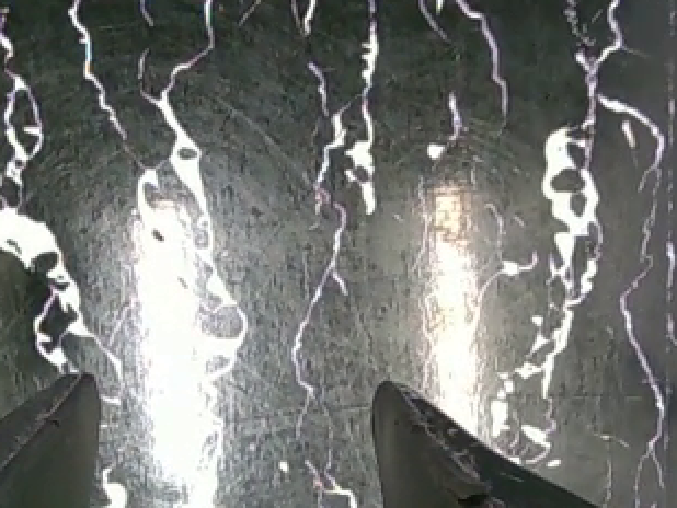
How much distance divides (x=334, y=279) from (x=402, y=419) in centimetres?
19.2

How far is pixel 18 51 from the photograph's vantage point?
272 mm

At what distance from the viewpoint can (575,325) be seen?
366 mm

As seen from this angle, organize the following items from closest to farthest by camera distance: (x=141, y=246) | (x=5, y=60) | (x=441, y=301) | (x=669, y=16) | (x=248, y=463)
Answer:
(x=5, y=60) < (x=141, y=246) < (x=248, y=463) < (x=441, y=301) < (x=669, y=16)

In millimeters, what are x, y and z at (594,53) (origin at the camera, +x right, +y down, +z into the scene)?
(102, -81, 361)

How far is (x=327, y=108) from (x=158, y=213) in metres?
0.073

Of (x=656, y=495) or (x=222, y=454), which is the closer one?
(x=222, y=454)

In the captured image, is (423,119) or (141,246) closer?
(141,246)

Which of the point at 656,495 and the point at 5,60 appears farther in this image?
the point at 656,495

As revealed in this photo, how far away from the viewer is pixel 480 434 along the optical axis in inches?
13.83

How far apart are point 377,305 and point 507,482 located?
0.230m

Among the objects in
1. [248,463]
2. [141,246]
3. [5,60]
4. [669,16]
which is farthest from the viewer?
[669,16]

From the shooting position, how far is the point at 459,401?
0.346m

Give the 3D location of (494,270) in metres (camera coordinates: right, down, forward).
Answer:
(0.061, 0.007, 0.349)

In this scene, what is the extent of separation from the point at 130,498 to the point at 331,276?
109mm

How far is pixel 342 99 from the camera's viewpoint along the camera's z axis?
12.54 inches

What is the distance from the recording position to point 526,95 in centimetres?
34.9

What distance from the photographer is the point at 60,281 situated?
281 mm

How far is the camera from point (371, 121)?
324 mm

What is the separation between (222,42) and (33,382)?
0.134 meters

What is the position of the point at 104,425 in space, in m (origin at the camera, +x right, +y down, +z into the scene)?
(-0.082, 0.060, 0.290)

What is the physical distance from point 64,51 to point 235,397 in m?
0.134

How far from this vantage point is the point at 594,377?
0.371 m
